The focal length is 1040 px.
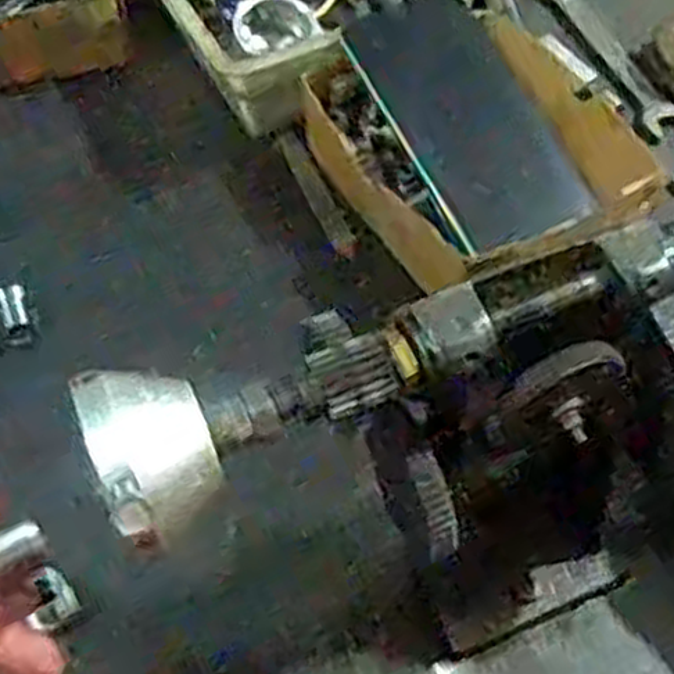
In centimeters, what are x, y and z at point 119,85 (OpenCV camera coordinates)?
(-12.7, -14.7, 60.8)

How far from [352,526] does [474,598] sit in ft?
0.191

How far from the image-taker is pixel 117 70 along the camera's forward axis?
61.2 centimetres

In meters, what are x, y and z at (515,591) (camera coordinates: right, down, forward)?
(0.074, 0.105, 0.431)

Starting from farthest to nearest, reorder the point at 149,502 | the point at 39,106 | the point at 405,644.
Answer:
the point at 39,106, the point at 405,644, the point at 149,502

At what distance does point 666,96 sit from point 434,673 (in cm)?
38.2

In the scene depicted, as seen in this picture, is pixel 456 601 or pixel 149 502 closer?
pixel 149 502

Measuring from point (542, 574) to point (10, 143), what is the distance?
0.370 m

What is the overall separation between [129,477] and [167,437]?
0.59 inches

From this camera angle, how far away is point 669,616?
1.412 feet

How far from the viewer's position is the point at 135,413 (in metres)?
0.277

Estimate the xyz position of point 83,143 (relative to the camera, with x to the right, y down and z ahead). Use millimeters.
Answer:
(-143, -110, 591)

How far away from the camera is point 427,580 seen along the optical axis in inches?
16.90

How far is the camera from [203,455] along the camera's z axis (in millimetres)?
282

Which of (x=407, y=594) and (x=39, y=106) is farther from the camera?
(x=39, y=106)

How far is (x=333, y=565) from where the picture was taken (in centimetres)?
42.6

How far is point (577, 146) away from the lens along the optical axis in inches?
21.75

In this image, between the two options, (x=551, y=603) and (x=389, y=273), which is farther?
(x=389, y=273)

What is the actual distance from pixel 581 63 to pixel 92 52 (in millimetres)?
294

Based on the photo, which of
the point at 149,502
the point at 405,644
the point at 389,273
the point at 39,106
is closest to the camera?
the point at 149,502

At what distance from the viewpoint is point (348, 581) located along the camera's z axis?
425 millimetres

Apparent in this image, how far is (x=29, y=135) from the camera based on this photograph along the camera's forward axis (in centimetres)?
58.8

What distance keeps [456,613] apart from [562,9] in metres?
0.420
